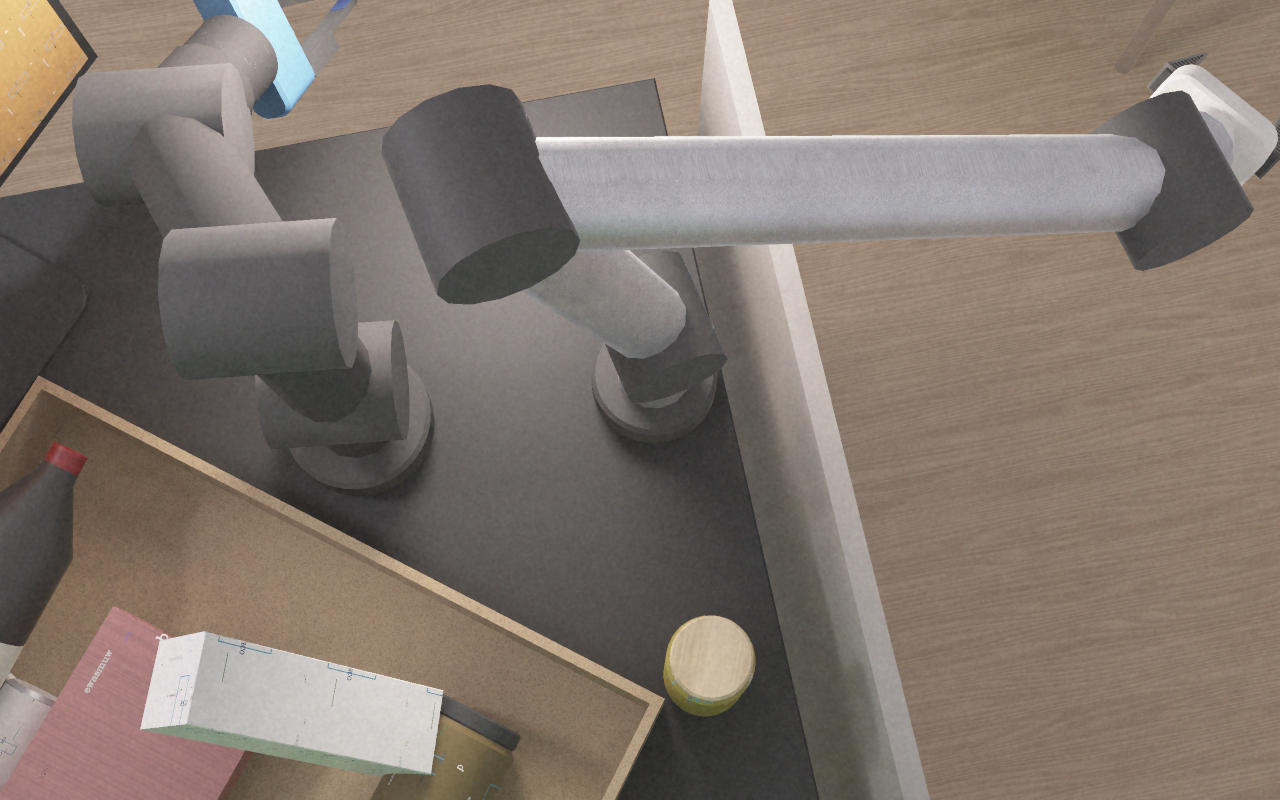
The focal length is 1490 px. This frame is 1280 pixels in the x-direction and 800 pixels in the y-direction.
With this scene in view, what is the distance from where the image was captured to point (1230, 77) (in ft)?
8.095

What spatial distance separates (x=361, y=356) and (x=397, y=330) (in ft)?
0.329

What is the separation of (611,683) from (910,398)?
3.980ft

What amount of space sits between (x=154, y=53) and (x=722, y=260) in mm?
1319

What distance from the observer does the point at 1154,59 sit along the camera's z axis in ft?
8.124

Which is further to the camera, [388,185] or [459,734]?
[388,185]

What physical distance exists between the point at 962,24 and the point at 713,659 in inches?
64.90

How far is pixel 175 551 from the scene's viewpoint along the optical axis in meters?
1.310

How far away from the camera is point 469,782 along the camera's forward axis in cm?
117.8

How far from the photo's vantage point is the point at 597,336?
3.563ft

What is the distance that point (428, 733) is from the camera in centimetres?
117.4

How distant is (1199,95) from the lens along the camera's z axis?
1114 mm

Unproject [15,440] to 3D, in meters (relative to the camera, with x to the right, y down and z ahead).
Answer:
(-0.533, 0.035, 1.275)

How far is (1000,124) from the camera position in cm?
244.3

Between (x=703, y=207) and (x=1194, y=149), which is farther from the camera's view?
(x=1194, y=149)

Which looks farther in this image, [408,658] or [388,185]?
[388,185]

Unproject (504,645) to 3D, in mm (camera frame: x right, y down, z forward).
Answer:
(-117, 212, 1288)
